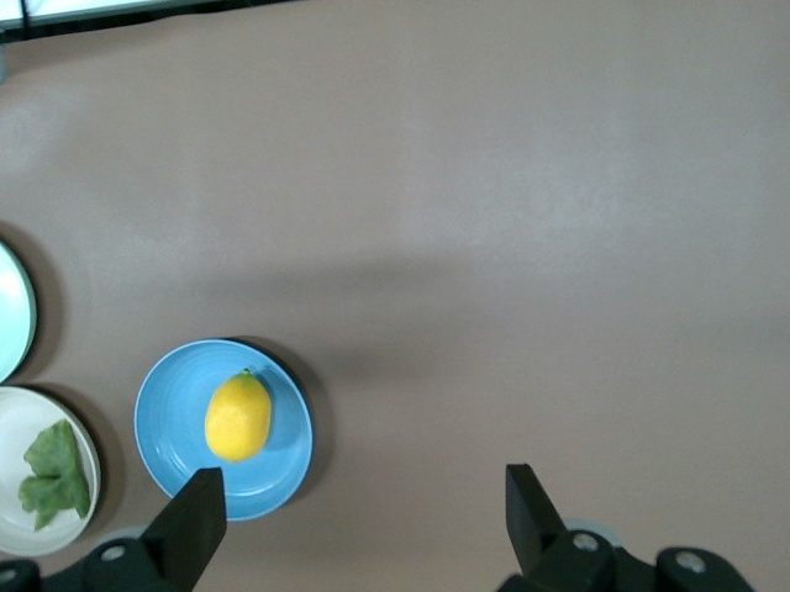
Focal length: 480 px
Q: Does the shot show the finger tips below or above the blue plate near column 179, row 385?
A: Below.
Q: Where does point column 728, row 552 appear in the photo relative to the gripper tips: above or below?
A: Below.
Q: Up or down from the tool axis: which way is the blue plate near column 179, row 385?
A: Down.
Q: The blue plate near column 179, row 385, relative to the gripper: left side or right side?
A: Left.
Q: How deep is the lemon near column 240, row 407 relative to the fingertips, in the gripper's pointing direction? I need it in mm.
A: 285 millimeters.
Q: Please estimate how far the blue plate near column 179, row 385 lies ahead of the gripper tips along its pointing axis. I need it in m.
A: 0.348 meters.
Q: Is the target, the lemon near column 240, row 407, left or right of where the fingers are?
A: Left.
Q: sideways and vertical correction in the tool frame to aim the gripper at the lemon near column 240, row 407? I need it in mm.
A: Left: 137 millimeters / down: 78 millimeters.
